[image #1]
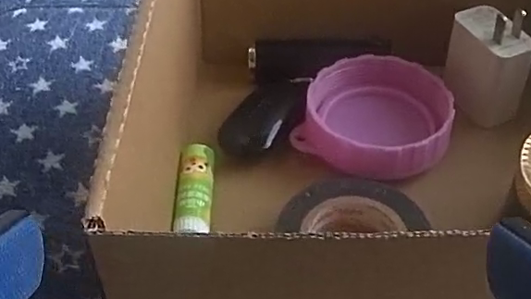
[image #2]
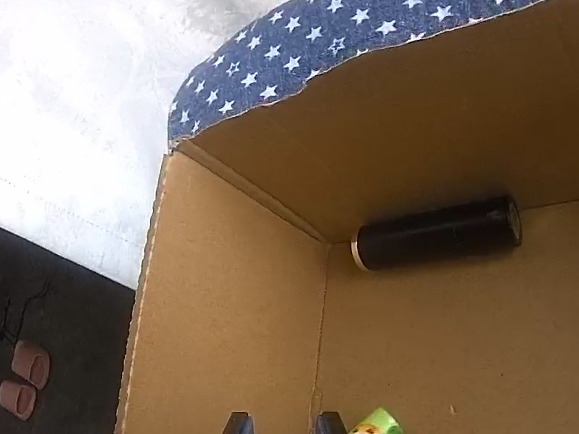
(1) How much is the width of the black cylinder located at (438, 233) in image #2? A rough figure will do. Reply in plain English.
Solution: roughly 2 centimetres
